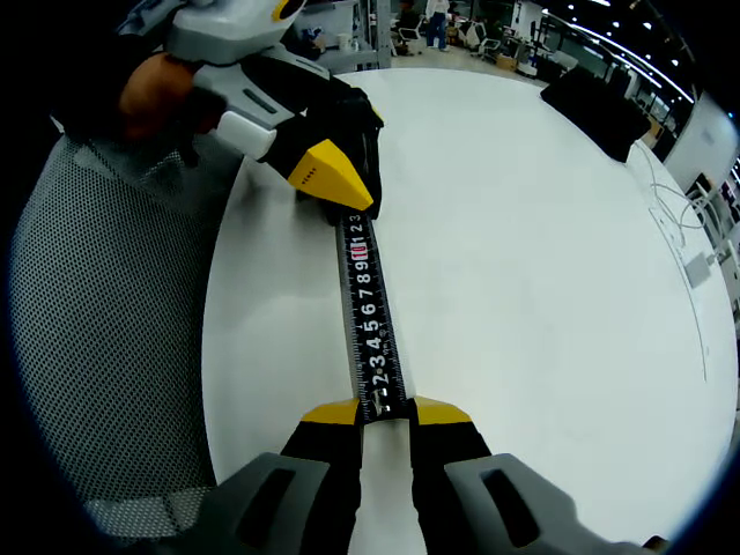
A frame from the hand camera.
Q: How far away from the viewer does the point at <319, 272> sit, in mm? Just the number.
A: 163
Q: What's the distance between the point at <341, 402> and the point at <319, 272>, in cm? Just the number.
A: 9.2
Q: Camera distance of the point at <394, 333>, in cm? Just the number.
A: 14.3
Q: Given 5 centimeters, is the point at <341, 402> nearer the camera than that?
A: no
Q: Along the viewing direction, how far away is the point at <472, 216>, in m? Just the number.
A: 0.179
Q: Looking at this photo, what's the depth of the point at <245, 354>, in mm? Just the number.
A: 140
